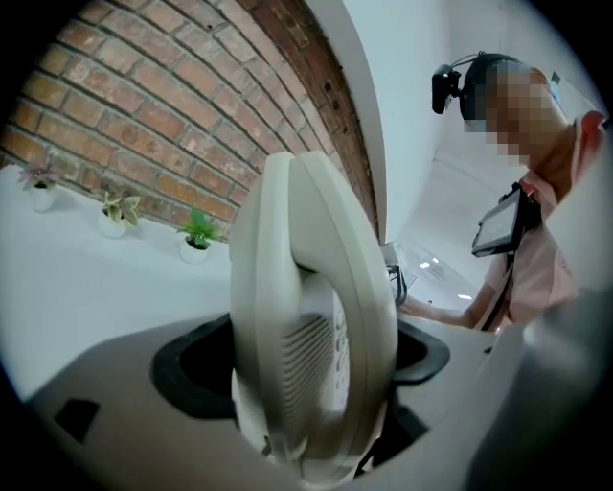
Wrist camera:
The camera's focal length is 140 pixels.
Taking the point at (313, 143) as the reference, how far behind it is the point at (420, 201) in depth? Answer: 191.9 cm
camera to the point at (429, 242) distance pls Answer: 278.3 cm
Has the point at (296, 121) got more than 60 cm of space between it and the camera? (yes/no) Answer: no
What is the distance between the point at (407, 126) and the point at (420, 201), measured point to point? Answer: 254.5 cm
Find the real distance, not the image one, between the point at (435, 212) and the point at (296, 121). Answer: 316.6 cm
